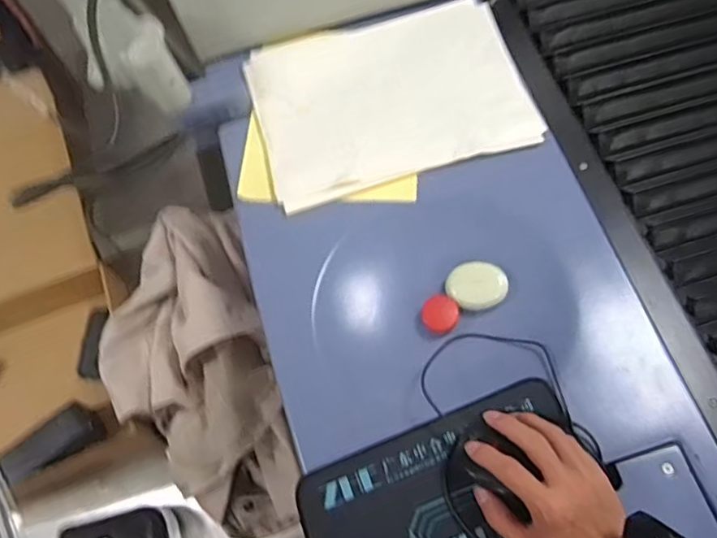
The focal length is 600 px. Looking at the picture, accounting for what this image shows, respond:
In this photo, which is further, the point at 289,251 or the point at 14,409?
the point at 14,409

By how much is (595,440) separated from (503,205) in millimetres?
263

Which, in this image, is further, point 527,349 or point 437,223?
point 437,223

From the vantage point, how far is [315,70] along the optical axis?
73.3 centimetres

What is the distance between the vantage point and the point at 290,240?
0.647 m

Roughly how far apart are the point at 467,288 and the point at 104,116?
905 mm

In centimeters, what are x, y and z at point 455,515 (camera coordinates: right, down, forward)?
(8.6, 21.3, 51.3)

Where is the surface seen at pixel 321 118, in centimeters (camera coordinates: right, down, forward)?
(-4.1, -17.5, 69.9)

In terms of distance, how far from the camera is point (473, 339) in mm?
604

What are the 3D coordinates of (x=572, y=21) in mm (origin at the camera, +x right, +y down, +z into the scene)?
(273, -314, 739)

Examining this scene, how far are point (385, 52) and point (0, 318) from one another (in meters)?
0.694

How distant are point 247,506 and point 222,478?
0.075m

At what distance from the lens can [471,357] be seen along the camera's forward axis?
595mm

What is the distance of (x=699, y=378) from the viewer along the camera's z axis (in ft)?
1.765

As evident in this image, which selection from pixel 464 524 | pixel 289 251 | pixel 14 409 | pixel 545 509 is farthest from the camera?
pixel 14 409

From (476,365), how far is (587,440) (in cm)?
12.5

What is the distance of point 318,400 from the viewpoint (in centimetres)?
57.1

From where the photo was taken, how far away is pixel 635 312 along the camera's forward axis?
0.572m

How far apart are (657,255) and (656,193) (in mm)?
72

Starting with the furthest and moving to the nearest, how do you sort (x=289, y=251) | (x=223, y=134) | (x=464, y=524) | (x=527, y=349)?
(x=223, y=134), (x=289, y=251), (x=527, y=349), (x=464, y=524)

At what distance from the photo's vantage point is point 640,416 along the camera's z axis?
53.2 centimetres

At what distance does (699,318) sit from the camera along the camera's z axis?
1.861 feet

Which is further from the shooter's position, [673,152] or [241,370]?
[241,370]
